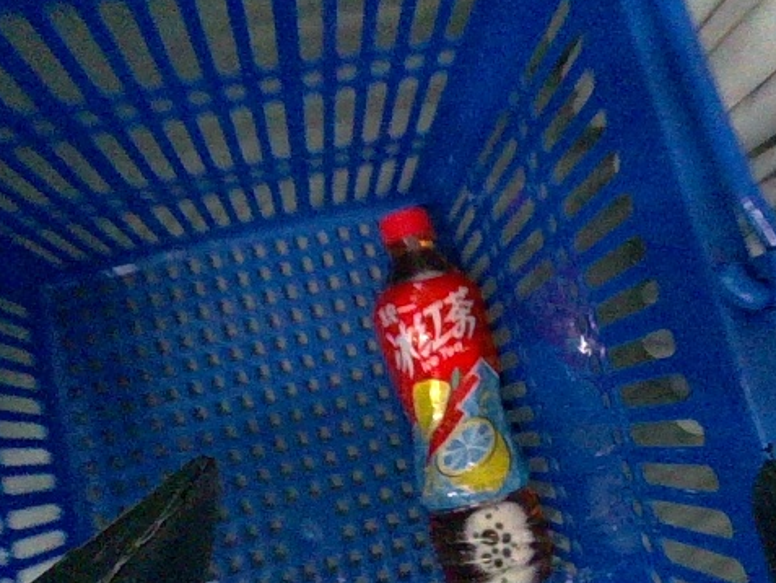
(1) Along the direction of approach, how far does the label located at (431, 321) lie ahead of the tips? In centimeters, please. Roughly is fine. Don't use digits.
Solution: twenty-three centimetres
(2) Would the gripper still be short of the red-labelled plastic drink bottle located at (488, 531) after advancing 30 centimetres in the direction it points? (yes/no)
Solution: no
(3) How far from the tips of my gripper is the blue plastic basket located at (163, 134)? In centimeters, please. Roughly is fine. Don't use digits.
Solution: twenty-five centimetres
(4) left shift needed to align gripper with the red-labelled plastic drink bottle? (yes/no)
Solution: no
(5) In the picture from the camera on the wrist, what's the up/down difference between the red-labelled plastic drink bottle and the gripper's direction line? In centimeters, please. Roughly is fine. Don't use digits.
Solution: down by nineteen centimetres
